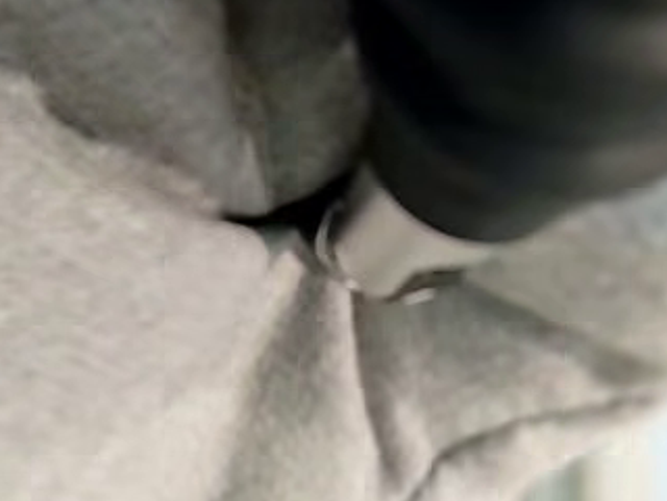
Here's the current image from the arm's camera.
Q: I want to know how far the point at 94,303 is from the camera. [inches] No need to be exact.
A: 3
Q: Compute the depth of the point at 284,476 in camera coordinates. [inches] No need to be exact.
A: 4
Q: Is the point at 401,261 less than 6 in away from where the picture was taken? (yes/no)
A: yes
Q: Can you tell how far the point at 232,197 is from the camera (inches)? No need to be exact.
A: 4
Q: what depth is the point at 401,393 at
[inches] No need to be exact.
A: 4
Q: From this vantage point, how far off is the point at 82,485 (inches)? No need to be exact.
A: 3
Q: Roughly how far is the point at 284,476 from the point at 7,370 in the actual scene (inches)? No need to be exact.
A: 2
